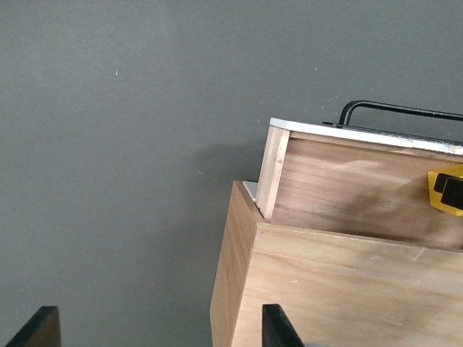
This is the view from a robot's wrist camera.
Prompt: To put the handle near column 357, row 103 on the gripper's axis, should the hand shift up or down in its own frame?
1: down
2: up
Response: 2

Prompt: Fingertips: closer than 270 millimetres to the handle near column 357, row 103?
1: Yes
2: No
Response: 2

